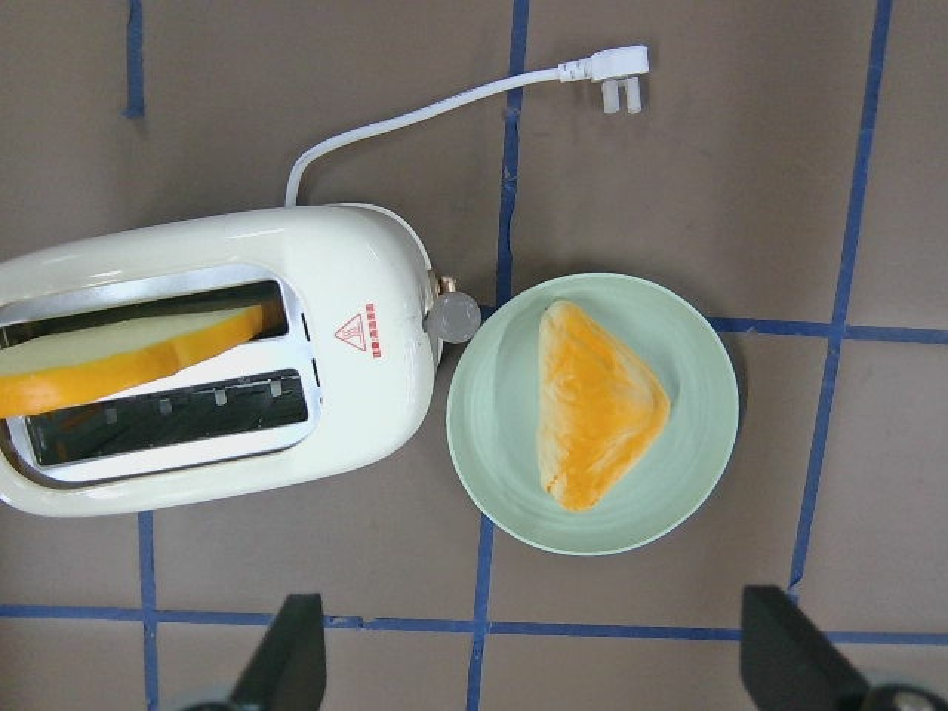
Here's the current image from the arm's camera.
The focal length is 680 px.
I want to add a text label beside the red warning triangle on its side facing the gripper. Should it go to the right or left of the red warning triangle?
Right
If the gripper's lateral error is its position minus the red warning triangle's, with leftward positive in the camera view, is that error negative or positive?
Negative
